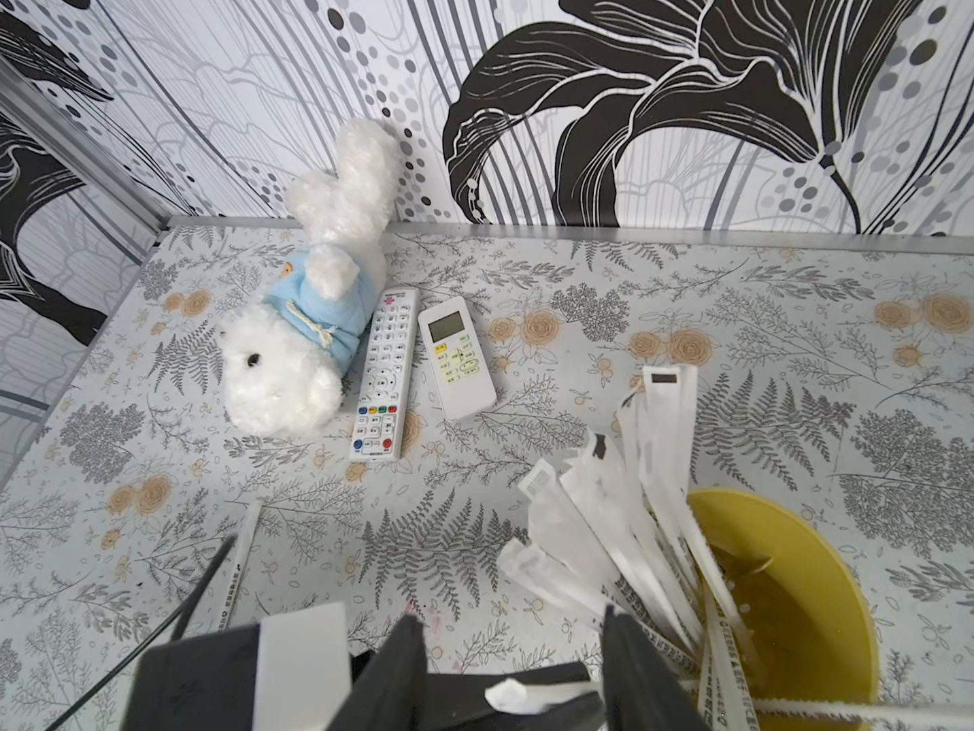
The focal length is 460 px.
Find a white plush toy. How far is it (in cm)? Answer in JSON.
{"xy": [292, 337], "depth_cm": 41.8}
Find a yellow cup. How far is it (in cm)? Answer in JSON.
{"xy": [809, 621], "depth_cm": 23.5}
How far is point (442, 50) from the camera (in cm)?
41.5
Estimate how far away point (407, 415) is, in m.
0.462
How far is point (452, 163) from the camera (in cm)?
51.4
